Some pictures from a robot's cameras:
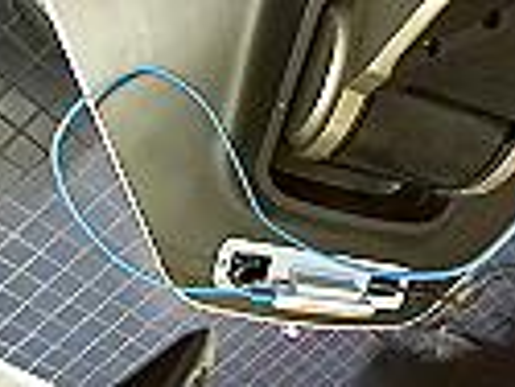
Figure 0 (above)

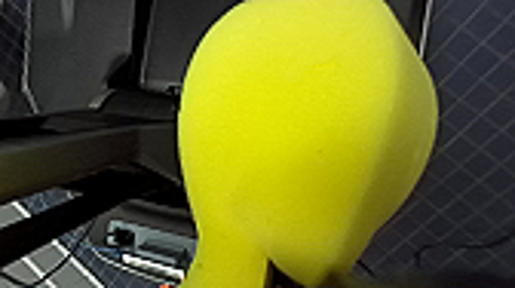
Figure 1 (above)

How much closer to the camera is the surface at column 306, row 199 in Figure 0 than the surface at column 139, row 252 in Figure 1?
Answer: 76 mm
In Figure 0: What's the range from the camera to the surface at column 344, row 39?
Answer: Roughly 249 mm
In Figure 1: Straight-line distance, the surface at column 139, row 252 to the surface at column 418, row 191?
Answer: Roughly 616 mm
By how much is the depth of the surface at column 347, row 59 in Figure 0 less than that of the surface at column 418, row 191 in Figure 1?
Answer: 391 mm
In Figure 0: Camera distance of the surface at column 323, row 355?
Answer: Roughly 900 mm
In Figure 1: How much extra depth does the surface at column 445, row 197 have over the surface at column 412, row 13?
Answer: Roughly 292 mm
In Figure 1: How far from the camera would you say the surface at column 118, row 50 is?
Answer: Roughly 439 mm
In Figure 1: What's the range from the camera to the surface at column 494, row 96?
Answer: Roughly 558 mm
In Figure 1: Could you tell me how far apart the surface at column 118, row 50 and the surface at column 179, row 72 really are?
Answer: Roughly 105 mm
